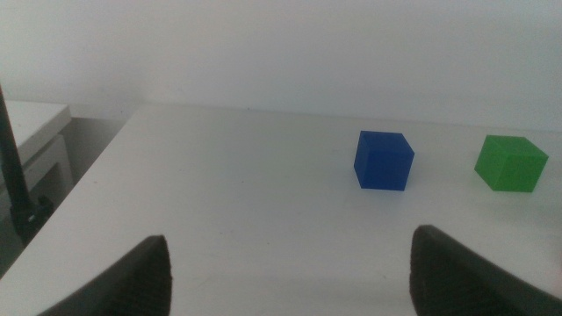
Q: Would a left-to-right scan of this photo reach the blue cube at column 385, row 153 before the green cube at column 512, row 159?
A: Yes
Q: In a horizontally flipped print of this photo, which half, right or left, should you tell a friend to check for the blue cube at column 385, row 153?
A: Left
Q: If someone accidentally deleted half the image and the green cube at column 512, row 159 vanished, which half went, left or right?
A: Right
